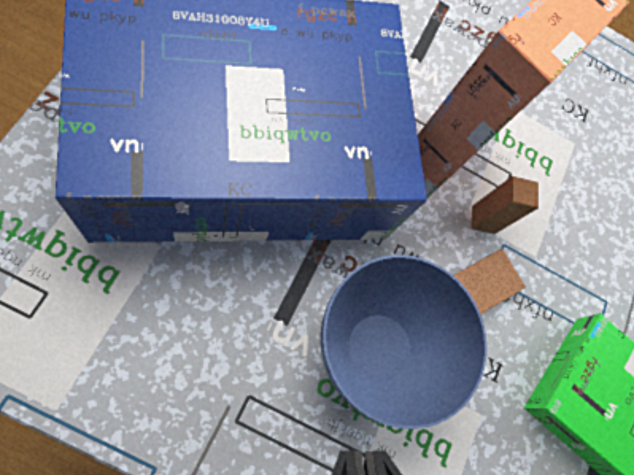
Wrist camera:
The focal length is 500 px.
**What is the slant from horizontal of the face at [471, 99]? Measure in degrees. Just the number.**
90

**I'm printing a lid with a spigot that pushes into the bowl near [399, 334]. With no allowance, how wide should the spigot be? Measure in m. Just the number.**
0.108

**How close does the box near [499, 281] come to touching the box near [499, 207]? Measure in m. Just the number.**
0.016

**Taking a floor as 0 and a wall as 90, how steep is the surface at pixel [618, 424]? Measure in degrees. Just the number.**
0

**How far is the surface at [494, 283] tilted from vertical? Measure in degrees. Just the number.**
90

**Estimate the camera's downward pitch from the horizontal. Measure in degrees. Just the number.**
68

